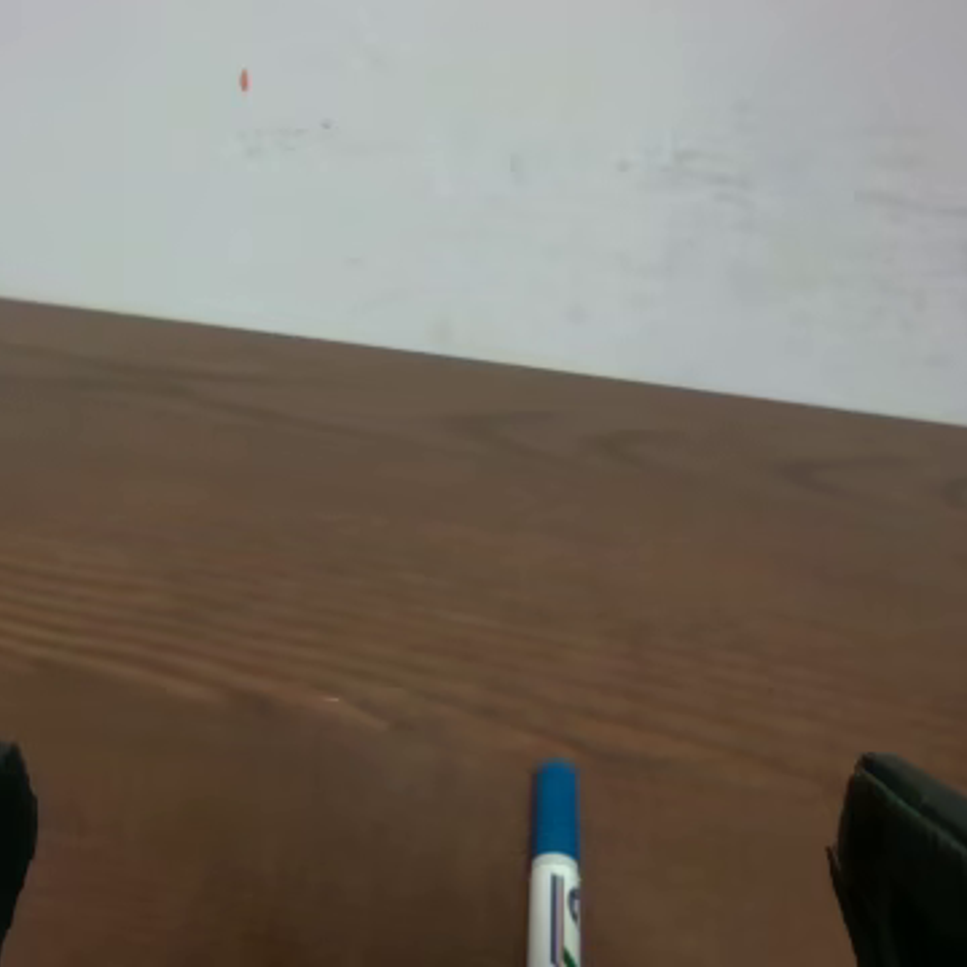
- the blue marker @ (560, 850) lateral side vs the fingertips: right
- gripper approach offset of the blue marker @ (560, 850) (mm): 119
- vertical error from the gripper's centerline to the blue marker @ (560, 850), wrist view (mm; use signs: + is up): -144
